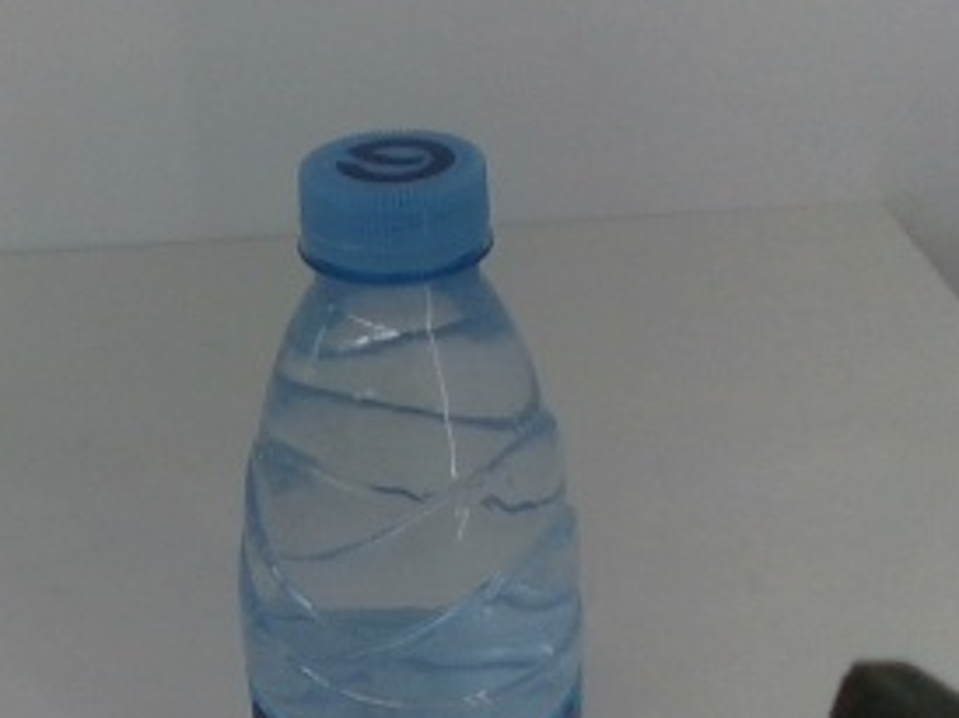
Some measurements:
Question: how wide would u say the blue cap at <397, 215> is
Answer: Just about 2.9 centimeters.

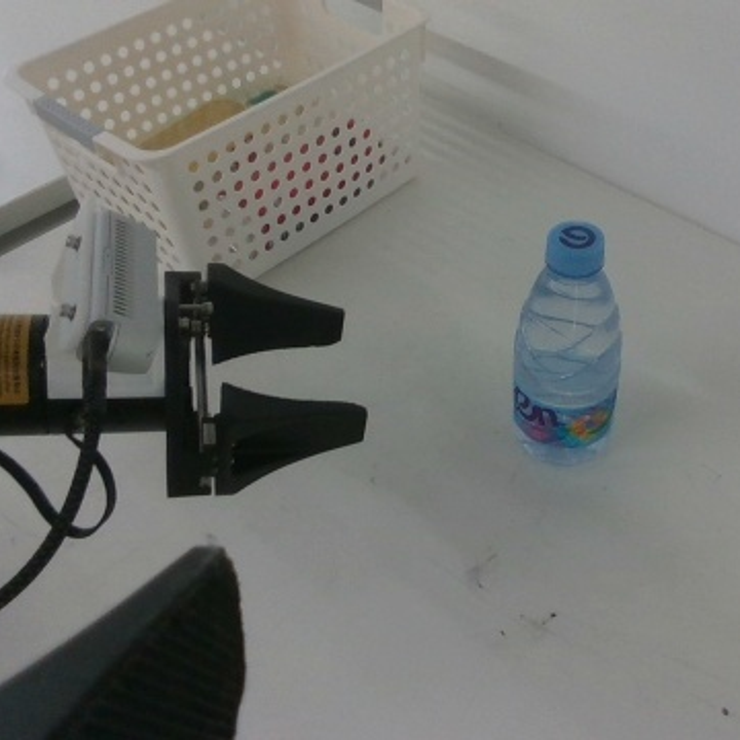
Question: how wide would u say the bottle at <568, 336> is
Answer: Just about 5.8 centimeters.

